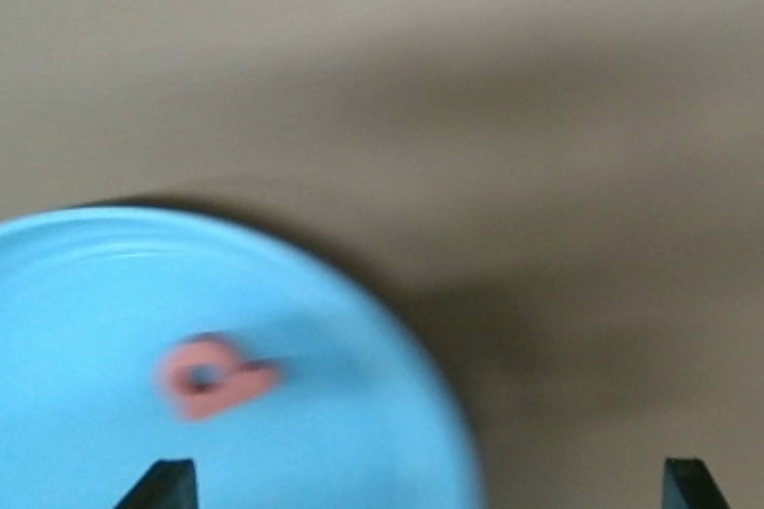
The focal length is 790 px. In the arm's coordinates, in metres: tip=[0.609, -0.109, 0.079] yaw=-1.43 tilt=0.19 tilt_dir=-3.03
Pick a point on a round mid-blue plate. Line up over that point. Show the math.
Round mid-blue plate: at (11, 355)
Spot straight below the gripper: (451, 298)
Gap right in the picture: about -0.138 m
Gap up in the picture: about -0.013 m
Picture right, in the arm's axes = (cos(yaw), sin(yaw)) = (cos(-1.43), sin(-1.43)) = (0.140, -0.990)
Picture up, in the arm's axes = (-sin(yaw), cos(yaw)) = (0.990, 0.140)
Move = gap right * picture right + gap up * picture up = -0.138 * (0.140, -0.990) + (-0.013) * (0.990, 0.140) = (-0.032, 0.135) m
Target = tip + move = (0.609, -0.109) + (-0.032, 0.135) = (0.577, 0.026) m
Distance to move = sqrt((-0.032)^2 + 0.135^2) = 0.139 m
Lined up to begin with (within 0.02 m)? 0.139 >= 0.02, so no
